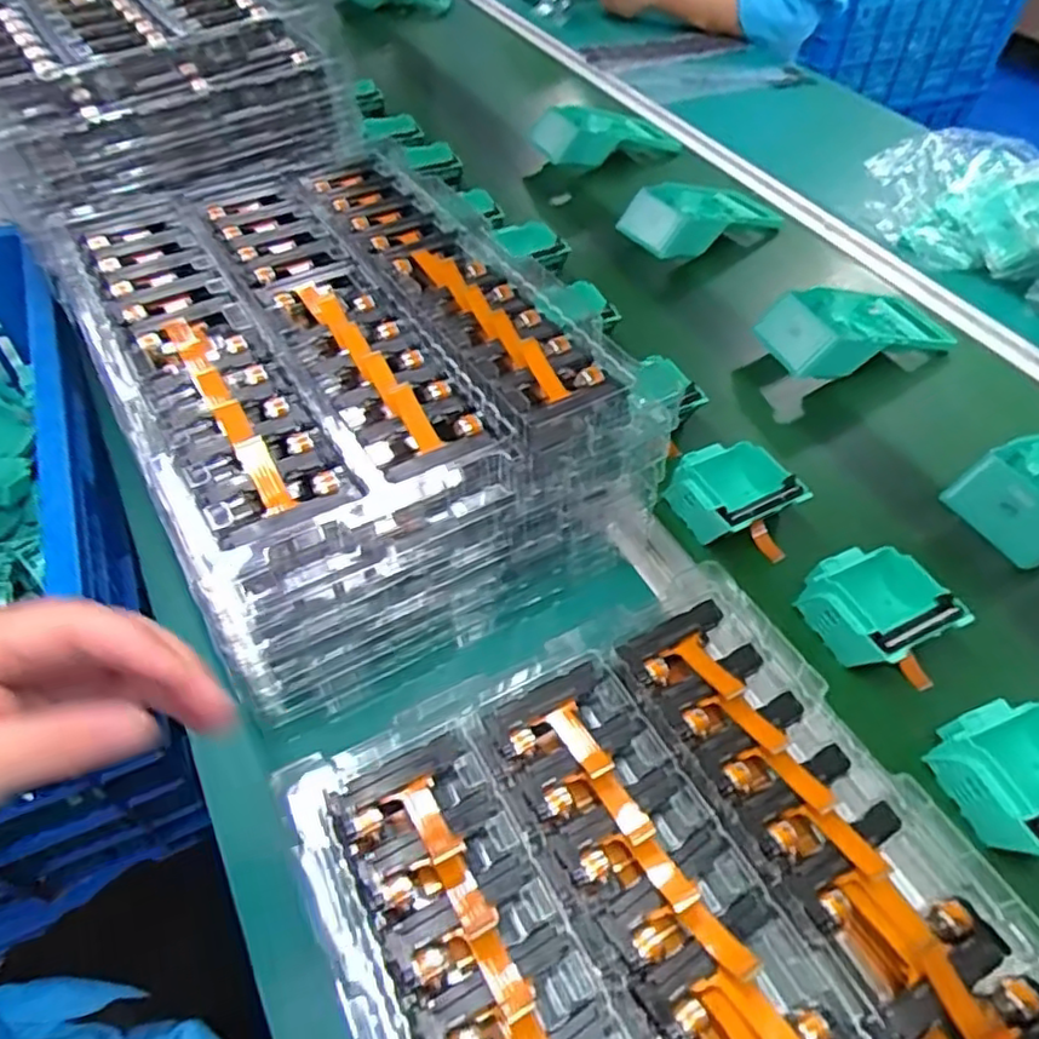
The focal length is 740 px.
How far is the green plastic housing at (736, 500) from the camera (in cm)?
54.4
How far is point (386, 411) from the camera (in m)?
0.44
